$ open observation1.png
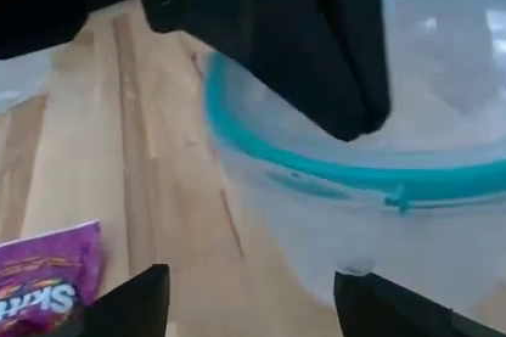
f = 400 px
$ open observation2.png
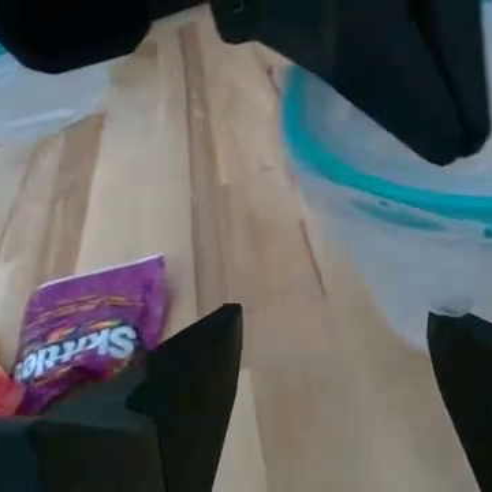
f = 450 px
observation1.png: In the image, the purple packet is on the left.
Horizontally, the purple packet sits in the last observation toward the left.
